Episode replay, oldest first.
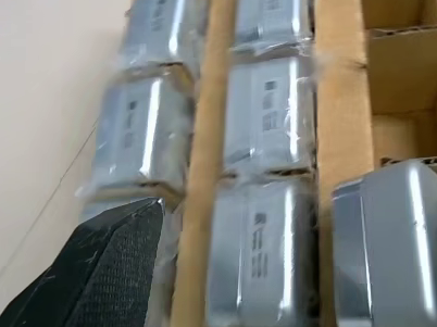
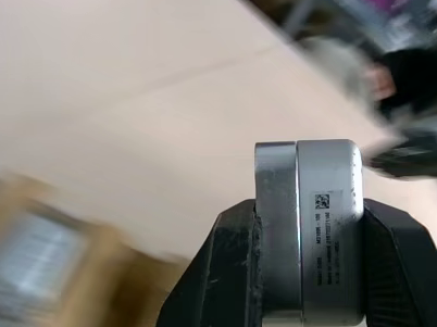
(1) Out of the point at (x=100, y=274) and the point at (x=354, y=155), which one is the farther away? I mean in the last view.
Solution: The point at (x=100, y=274)
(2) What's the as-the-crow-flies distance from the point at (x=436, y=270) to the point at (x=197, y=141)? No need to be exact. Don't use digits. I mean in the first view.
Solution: Nine centimetres
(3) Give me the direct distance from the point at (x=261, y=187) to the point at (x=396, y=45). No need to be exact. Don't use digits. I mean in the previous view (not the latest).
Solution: Seven centimetres
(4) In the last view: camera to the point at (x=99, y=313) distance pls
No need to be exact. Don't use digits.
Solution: Nineteen centimetres
